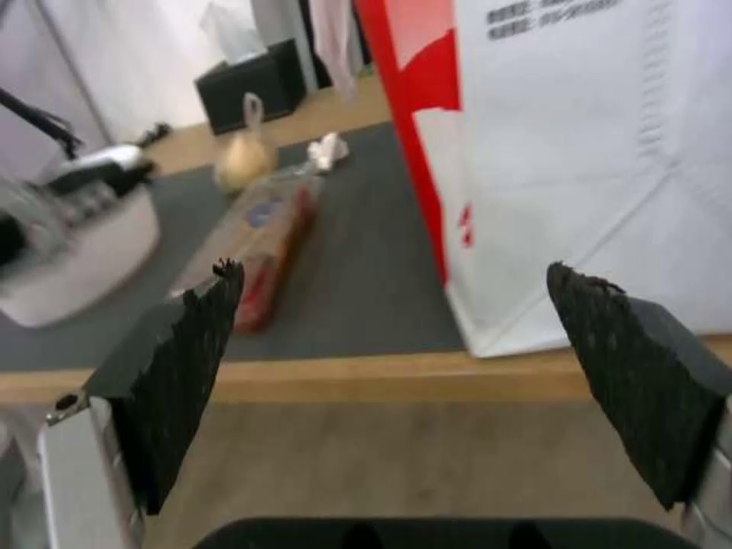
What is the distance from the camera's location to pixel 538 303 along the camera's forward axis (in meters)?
0.225

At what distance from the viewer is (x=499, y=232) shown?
8.46 inches

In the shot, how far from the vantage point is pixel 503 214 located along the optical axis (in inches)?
8.25

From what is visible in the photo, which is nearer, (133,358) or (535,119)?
(133,358)

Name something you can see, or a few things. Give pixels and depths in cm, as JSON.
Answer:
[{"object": "takeout bag", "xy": [581, 152], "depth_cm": 18.5}]

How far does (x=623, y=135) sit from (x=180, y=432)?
0.677ft

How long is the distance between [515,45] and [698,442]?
14.9 cm

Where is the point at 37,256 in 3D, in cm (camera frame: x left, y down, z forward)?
(36.1, -1.5, 40.5)

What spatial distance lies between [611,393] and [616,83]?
13.0cm

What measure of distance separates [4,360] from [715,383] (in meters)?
0.593

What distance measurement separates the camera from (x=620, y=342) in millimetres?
90

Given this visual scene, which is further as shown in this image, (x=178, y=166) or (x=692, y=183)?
(x=178, y=166)

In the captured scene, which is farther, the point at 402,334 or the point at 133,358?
the point at 402,334

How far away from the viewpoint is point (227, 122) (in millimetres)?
819

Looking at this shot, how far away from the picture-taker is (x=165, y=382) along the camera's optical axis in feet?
0.260

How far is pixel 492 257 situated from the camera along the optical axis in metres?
0.223

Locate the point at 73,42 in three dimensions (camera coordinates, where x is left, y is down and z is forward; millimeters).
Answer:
(763, -453, 961)

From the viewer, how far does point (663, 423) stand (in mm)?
79
